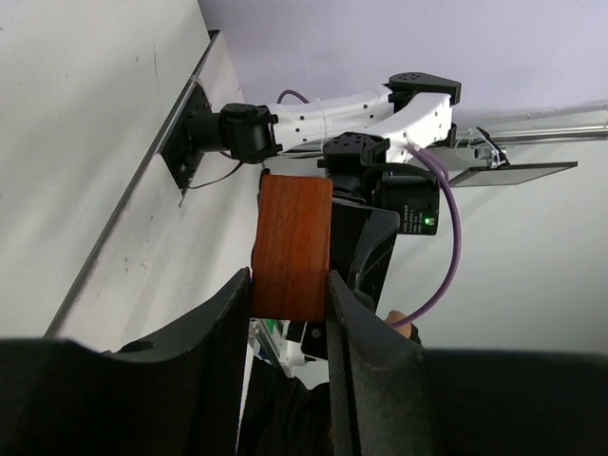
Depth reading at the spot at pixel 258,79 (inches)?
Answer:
Around 33.4 inches.
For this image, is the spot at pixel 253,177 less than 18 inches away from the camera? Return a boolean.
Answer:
false
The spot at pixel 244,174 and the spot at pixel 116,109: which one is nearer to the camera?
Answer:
The spot at pixel 116,109 is closer to the camera.
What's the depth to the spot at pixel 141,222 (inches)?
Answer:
Roughly 18.8 inches.
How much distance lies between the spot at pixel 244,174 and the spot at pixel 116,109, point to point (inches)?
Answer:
The distance is about 18.8 inches.
